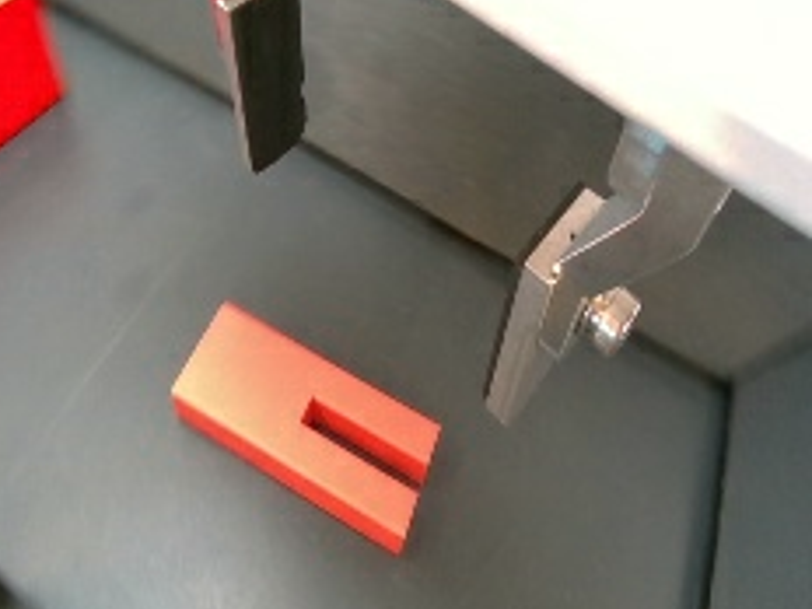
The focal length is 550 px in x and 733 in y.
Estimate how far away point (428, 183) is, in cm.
27.9
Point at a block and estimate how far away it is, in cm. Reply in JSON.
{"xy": [351, 453], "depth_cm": 22.5}
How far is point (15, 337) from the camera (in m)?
0.239
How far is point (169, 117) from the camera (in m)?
0.311
